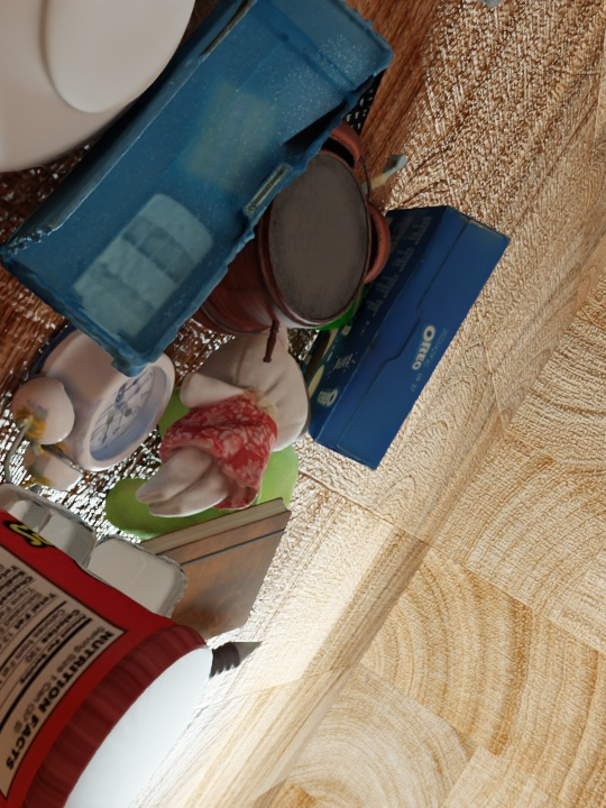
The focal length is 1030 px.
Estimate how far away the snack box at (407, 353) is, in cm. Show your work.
Edge pixels: (456, 209), (320, 445)
True span ≈ 22.4 cm
Span in the image = sqrt((456 - 320)^2 + (445 - 209)^2) = 272 px
Distance from the camera = focal length * true span / span in the image = 1030 * 22.4 / 272 = 84.8 cm
